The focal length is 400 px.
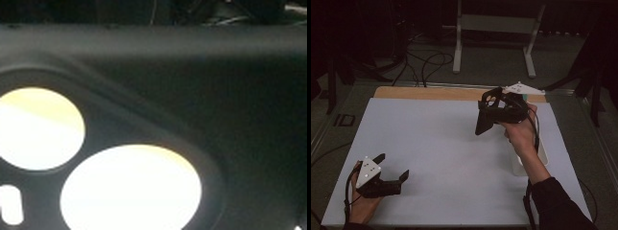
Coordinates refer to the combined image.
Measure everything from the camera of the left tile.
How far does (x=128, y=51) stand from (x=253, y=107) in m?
0.026

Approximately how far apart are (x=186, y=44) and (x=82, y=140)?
2.5 centimetres

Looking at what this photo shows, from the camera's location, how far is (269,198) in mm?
85

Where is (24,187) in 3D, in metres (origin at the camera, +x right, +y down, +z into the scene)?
(-0.025, 0.014, 0.075)

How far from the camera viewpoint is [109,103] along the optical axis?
0.230 feet

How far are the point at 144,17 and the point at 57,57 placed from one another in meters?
1.499

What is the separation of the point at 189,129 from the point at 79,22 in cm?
154.5

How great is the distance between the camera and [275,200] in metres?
0.086

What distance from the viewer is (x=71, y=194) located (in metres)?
0.077

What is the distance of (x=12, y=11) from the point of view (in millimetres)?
1506

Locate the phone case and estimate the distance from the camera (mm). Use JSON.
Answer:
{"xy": [148, 189], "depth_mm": 79}

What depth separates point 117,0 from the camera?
4.876 ft

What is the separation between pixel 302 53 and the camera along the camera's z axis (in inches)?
2.95

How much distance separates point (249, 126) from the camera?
78 millimetres

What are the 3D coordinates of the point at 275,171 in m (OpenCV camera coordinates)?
(0.024, 0.011, 0.083)
